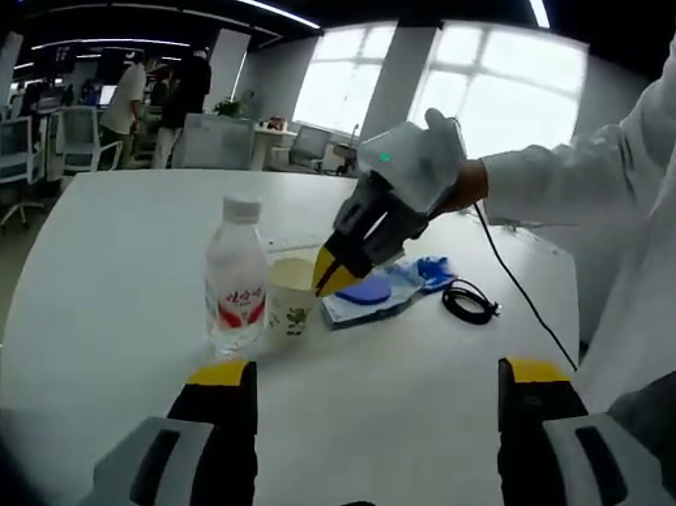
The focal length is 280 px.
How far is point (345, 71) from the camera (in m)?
3.457
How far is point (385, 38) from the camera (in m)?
2.978
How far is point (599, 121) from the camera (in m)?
1.635
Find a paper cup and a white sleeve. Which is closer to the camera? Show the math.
Paper cup: at (292, 297), depth ≈ 26.8 cm
White sleeve: at (608, 172), depth ≈ 21.8 cm
Comparison: 21.8 < 26.8
Closer to the camera: white sleeve
